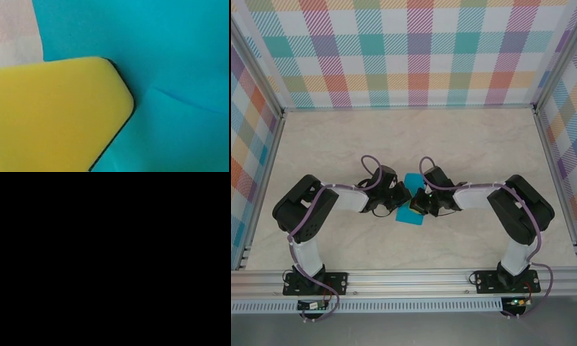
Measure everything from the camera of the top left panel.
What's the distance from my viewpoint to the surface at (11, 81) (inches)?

Looks like 2.5 in.

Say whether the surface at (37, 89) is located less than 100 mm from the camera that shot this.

yep

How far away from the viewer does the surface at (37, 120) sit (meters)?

About 0.063 m from the camera.

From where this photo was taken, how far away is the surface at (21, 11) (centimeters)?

Around 10.7 cm.

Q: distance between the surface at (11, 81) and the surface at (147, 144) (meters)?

I'd say 0.036 m.

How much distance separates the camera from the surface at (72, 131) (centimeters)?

The surface at (72, 131) sits about 6.6 cm away.

